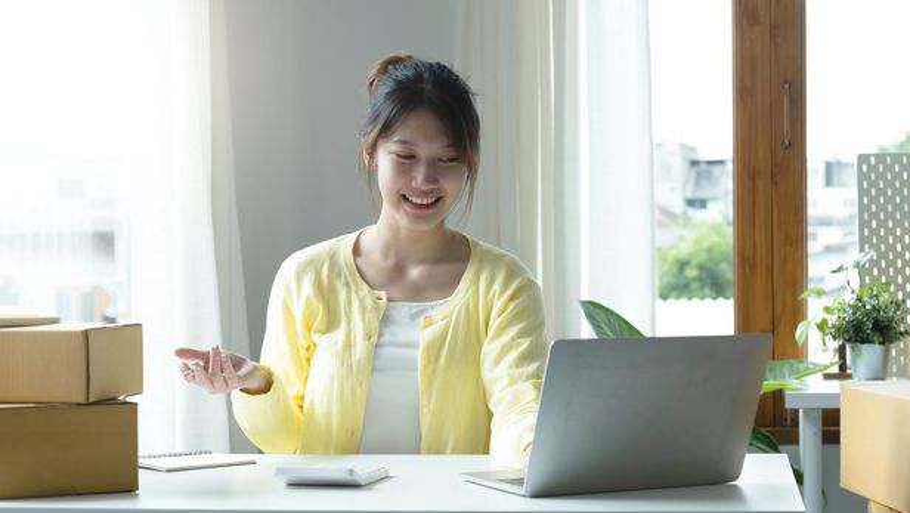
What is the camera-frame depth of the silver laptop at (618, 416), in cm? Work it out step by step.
Edge pixels: (464, 474), (743, 464)
Actual size across the view ≈ 32.4 cm
Size in the image = √((743 - 464)² + (474 - 464)²) = 279 px
Focal length ≈ 1420 px
Distance = focal length · actual size / size in the image = 1420 · 32.4 / 279 = 164.9 cm
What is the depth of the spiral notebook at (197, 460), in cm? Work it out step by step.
Edge pixels: (137, 465), (256, 457)
Actual size across the view ≈ 16.3 cm
Size in the image = √((256 - 137)² + (465 - 457)²) = 119 px
Distance = focal length · actual size / size in the image = 1420 · 16.3 / 119 = 194.5 cm
